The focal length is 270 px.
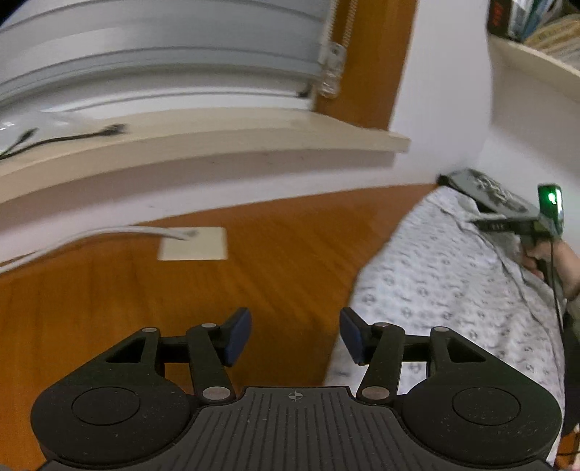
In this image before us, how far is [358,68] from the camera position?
32.5 cm

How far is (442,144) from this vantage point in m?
0.535

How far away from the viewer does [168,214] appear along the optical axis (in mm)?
291

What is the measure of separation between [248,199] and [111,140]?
0.629ft

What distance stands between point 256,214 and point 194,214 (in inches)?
2.95

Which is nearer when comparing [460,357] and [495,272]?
[460,357]

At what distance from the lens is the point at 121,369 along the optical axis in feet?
0.204

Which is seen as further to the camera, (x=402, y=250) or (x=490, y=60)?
(x=490, y=60)

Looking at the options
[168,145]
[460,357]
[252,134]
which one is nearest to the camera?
[460,357]

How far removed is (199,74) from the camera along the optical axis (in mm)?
287

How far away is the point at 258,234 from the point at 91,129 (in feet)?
0.726

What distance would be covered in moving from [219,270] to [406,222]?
0.859ft

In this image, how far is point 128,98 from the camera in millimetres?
252

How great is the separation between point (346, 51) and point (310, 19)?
0.247 feet

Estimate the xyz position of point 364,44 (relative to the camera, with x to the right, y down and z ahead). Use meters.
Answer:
(0.099, -0.293, 0.299)

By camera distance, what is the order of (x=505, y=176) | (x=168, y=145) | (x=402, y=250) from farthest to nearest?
(x=505, y=176) > (x=402, y=250) > (x=168, y=145)

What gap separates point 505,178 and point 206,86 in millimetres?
879

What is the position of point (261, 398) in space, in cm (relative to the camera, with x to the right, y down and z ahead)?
(-0.8, 3.5, 5.7)

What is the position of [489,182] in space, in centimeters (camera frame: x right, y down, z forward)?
(50.9, -17.6, 57.0)

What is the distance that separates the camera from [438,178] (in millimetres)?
604

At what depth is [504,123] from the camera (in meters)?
0.606

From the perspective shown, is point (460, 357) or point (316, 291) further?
point (316, 291)

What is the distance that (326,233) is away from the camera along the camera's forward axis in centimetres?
32.0
